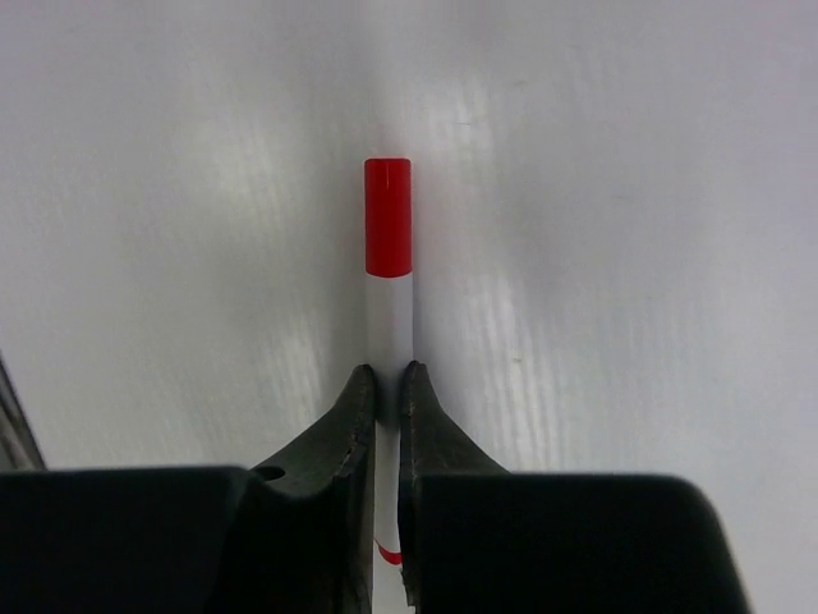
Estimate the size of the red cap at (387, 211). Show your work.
Actual size ≈ 2.9 cm
Endpoints: (387, 159), (387, 276)
Apparent size = 276 - 159 = 117 px
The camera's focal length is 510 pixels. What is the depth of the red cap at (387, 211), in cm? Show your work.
Distance from the camera = focal length · actual size / apparent size = 510 · 2.9 / 117 = 12.6 cm
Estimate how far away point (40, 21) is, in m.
0.126
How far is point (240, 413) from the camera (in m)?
0.153
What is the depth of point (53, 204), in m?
0.136
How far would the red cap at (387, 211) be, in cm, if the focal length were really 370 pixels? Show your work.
Distance from the camera = focal length · actual size / apparent size = 370 · 2.9 / 117 = 9.2 cm
